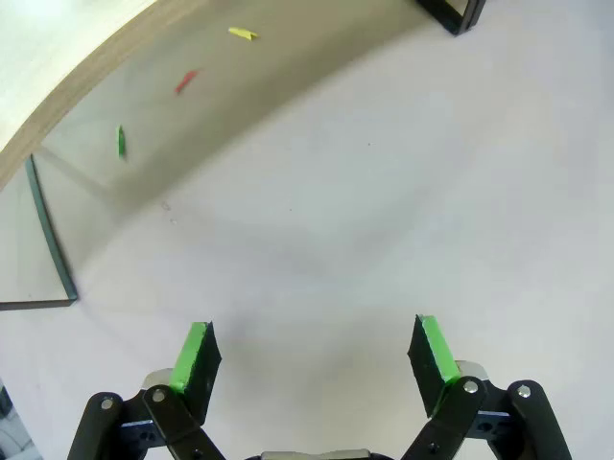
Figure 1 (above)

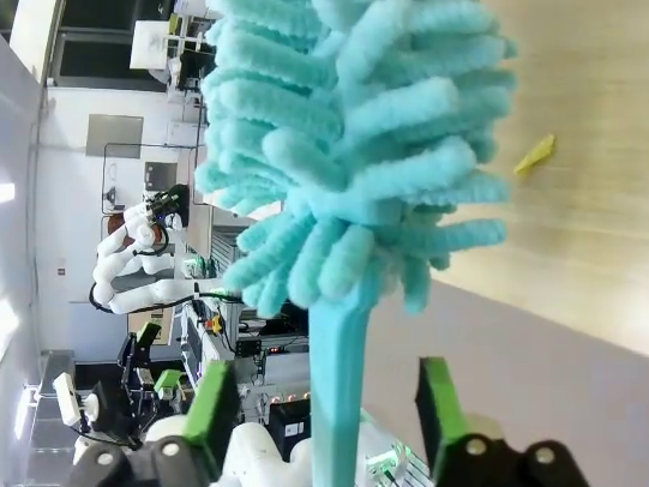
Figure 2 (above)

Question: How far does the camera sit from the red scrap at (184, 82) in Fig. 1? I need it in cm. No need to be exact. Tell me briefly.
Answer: Approximately 26 cm.

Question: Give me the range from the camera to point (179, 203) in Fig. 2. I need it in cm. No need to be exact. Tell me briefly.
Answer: Estimated at 250 cm.

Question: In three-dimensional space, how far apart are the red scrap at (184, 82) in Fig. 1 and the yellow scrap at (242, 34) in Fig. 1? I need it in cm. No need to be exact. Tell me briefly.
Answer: roughly 6 cm

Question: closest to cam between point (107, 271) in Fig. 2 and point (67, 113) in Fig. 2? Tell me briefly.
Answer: Looks like point (107, 271) in Fig. 2.

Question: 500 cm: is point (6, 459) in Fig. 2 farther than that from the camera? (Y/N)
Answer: N.

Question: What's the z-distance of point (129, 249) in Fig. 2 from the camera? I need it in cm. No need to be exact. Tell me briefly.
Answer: Its depth is about 223 cm.

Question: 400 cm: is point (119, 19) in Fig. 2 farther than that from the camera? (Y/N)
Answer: Y.

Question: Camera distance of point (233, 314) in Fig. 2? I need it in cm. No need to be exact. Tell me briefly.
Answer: The camera is 231 cm from point (233, 314) in Fig. 2.

